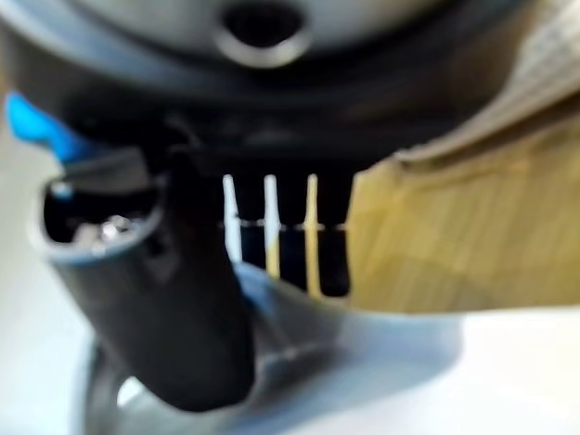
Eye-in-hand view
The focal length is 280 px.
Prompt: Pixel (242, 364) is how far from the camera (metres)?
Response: 0.089 m or so.

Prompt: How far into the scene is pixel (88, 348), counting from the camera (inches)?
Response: That's 3.8 in.

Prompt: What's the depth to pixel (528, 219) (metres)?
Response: Roughly 0.106 m from the viewpoint.

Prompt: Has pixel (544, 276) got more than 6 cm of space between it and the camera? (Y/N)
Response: Y.

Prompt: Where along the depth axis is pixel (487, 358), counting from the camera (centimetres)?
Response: I'd estimate 7.5 cm.

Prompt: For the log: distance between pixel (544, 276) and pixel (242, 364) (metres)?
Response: Estimated: 0.106 m.

